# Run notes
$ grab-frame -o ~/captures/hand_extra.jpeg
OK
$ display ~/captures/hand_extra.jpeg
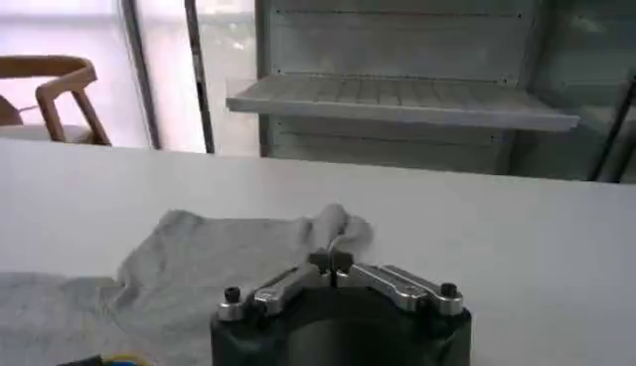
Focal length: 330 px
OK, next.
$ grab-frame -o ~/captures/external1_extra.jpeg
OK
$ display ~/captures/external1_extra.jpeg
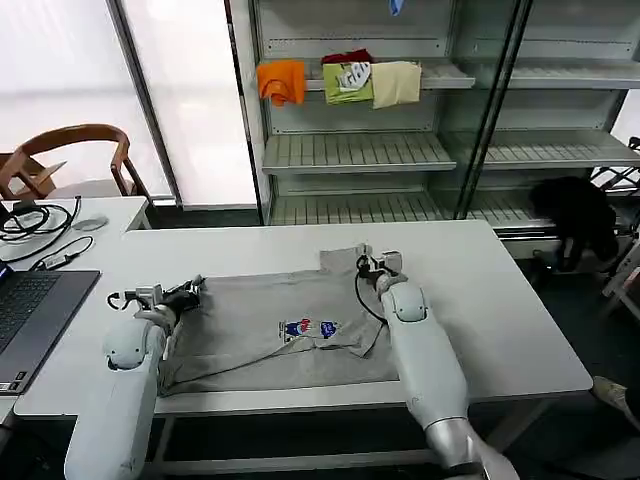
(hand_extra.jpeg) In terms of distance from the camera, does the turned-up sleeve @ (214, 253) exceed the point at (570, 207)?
no
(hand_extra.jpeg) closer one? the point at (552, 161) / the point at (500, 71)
the point at (552, 161)
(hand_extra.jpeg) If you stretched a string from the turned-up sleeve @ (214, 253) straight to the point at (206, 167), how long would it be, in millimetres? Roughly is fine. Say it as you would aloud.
one hundred forty-nine millimetres
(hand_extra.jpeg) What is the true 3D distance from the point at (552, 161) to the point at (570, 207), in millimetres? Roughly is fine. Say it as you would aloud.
seven hundred sixty-seven millimetres
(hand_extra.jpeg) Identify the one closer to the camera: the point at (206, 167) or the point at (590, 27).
the point at (206, 167)
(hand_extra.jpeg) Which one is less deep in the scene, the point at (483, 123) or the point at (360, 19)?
the point at (483, 123)
